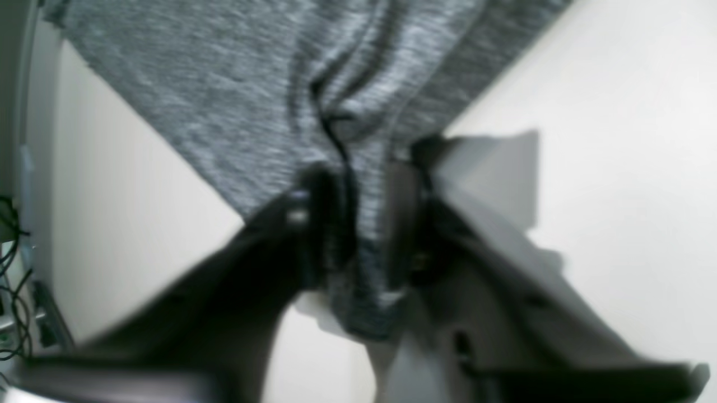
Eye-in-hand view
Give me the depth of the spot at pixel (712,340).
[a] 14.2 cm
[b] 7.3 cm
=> [b]
